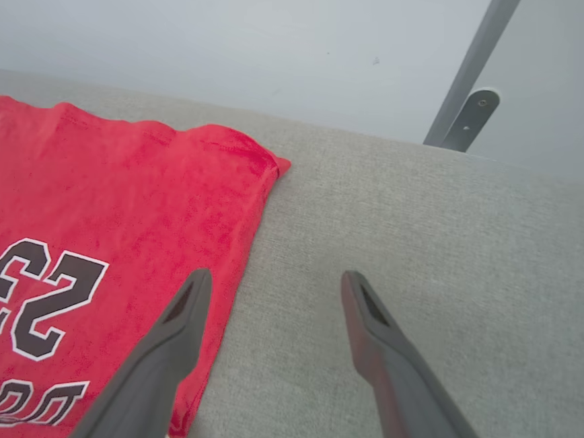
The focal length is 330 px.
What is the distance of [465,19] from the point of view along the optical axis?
15.01 inches

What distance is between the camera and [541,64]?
0.44 metres

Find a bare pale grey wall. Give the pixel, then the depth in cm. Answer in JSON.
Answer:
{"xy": [177, 33], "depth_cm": 47.0}

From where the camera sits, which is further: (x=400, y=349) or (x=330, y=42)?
(x=330, y=42)

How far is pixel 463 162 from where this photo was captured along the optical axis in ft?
1.06

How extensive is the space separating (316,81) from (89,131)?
0.32 meters

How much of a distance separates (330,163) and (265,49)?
0.25 metres

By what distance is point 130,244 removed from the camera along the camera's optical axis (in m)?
0.26

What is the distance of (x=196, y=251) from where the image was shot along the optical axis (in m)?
0.26

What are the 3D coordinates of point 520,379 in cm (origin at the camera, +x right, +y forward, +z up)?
(15.6, 23.4, -11.0)

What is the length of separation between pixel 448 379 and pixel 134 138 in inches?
13.26

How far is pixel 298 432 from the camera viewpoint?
21.0 centimetres

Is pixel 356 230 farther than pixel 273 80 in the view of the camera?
No

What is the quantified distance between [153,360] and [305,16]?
448mm

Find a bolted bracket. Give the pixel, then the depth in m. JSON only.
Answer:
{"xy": [470, 116], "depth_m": 0.525}

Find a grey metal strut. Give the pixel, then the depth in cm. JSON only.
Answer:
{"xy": [484, 46], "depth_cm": 42.9}

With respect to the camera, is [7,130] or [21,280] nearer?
[21,280]

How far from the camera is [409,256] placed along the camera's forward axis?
0.27 metres

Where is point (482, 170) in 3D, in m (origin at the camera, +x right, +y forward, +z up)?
(0.177, 0.322, 0.045)

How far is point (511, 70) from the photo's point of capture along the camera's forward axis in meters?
0.46
